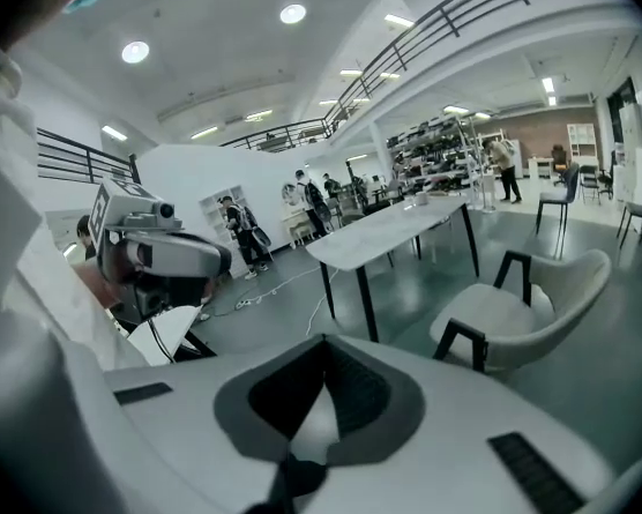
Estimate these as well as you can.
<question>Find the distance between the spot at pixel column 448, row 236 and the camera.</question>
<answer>1.99 metres</answer>
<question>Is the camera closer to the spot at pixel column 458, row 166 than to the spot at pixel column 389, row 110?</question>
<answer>yep</answer>
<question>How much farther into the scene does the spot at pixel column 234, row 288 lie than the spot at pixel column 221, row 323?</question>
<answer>0.98 metres</answer>
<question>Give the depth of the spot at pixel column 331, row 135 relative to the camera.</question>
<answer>4.67 metres</answer>
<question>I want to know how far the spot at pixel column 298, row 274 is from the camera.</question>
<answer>2.66 metres</answer>
